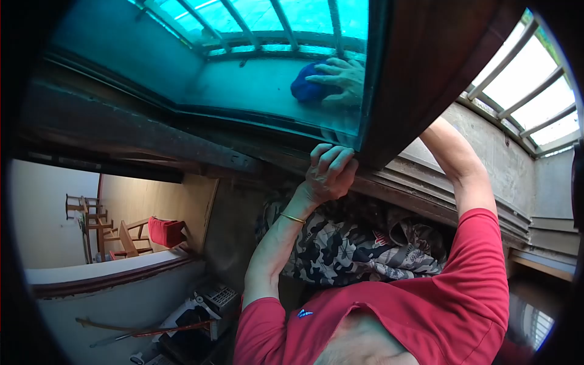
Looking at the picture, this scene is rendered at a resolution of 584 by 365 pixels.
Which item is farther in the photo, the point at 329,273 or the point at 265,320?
the point at 329,273

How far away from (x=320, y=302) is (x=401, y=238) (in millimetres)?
233

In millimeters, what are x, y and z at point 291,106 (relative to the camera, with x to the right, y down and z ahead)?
(-19, -170, 375)

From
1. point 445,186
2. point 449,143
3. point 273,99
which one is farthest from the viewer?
point 273,99

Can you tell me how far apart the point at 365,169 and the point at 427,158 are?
139mm

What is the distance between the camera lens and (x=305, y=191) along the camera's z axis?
38.1 centimetres

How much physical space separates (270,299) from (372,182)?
288 mm

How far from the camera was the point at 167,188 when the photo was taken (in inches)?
64.22

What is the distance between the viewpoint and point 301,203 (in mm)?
378

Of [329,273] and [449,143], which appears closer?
[449,143]

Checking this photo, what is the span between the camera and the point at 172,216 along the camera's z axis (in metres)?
1.637

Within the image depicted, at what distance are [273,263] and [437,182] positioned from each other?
0.369 m

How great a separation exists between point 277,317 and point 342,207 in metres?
0.338

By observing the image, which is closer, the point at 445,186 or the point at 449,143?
the point at 449,143

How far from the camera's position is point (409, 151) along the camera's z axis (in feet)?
1.073

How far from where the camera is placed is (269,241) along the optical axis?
13.99 inches

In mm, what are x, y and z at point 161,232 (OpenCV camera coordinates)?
(-1208, 406, 1285)

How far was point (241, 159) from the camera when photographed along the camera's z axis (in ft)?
1.127

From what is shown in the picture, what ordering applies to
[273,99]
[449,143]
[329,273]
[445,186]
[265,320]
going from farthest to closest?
[329,273] > [273,99] > [445,186] > [265,320] > [449,143]

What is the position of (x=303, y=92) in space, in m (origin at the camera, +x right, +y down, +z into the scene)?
(0.008, -0.193, 0.356)

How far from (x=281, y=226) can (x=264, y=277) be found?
10.8cm

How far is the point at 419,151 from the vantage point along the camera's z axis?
322mm

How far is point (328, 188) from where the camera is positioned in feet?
1.045
